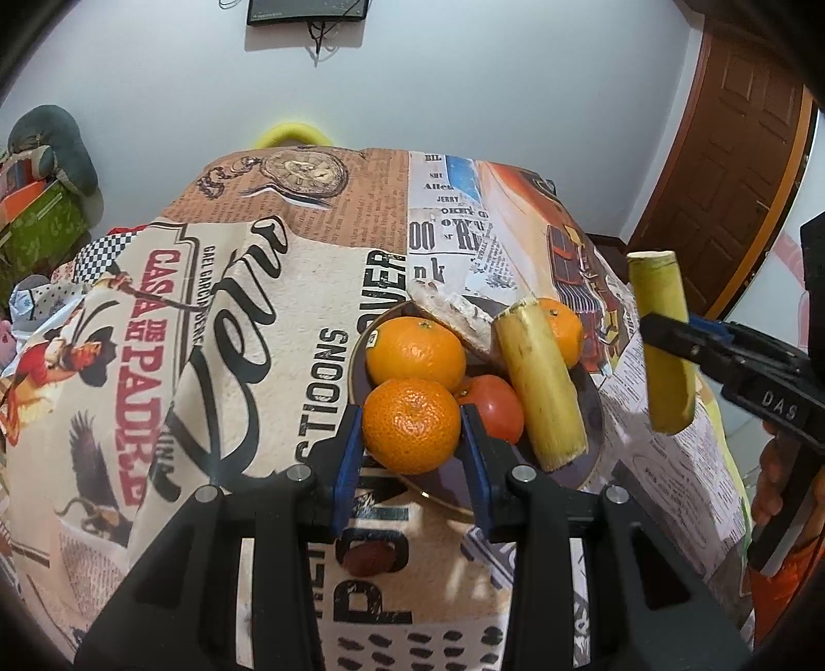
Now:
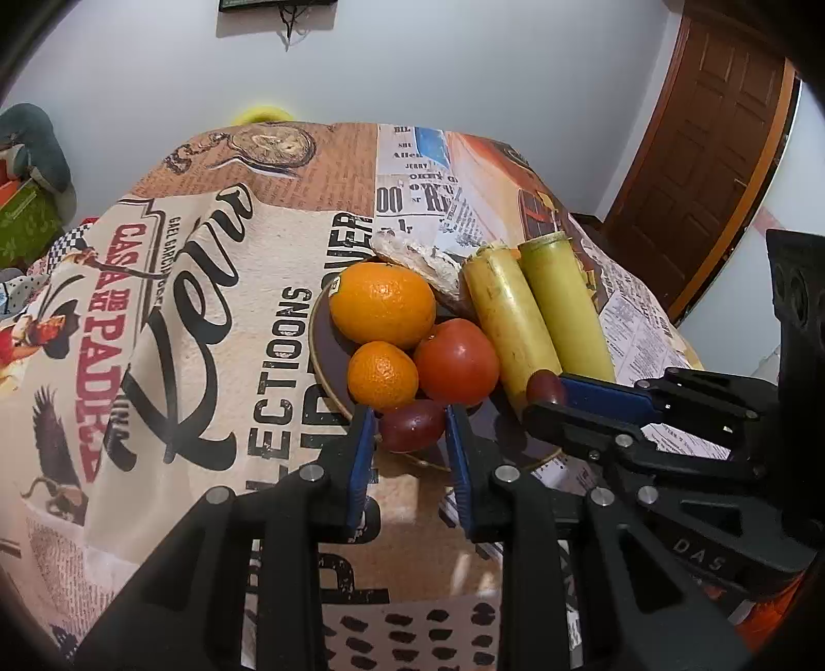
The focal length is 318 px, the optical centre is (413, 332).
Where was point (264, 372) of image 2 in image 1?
[305, 415]
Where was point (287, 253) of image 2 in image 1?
[324, 292]
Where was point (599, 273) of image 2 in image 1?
[622, 313]
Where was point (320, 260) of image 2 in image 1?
[355, 300]
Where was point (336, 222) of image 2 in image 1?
[371, 260]
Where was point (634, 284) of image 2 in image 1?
hidden
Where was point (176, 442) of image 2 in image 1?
[219, 477]
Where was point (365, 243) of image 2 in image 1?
[399, 284]
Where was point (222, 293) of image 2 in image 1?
[261, 331]
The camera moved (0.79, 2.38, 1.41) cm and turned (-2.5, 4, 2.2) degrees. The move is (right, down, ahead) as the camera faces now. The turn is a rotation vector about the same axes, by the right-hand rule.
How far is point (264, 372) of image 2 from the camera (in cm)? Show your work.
Match in image 1: (305, 415)
Lens distortion: too large to triangulate
Depth by eye: about 17.5 cm
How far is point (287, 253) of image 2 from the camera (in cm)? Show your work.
Match in image 1: (324, 292)
Lens distortion: too large to triangulate
Depth by eye: about 25.6 cm
